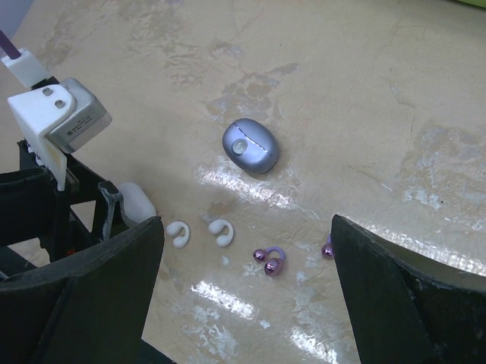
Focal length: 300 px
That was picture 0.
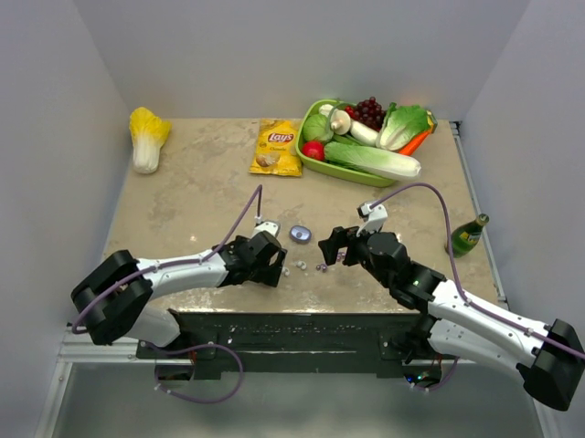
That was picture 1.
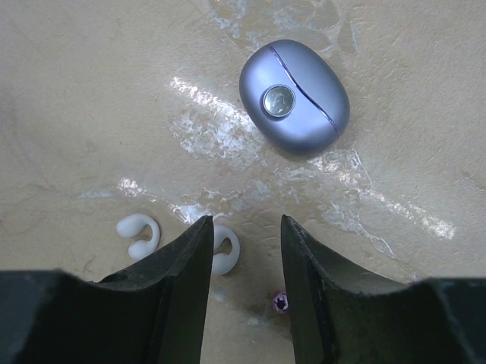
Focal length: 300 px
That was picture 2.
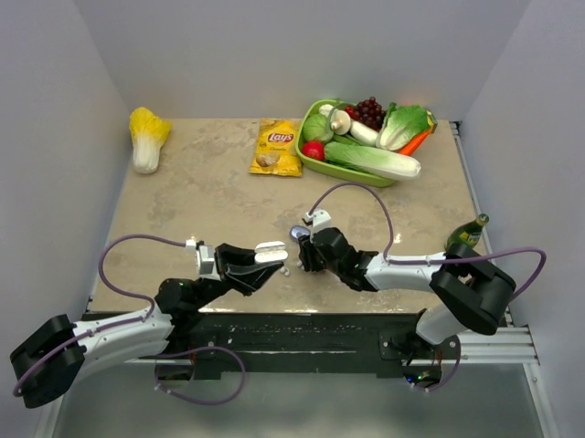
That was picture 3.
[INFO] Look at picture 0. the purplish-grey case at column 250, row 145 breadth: 6.2 cm
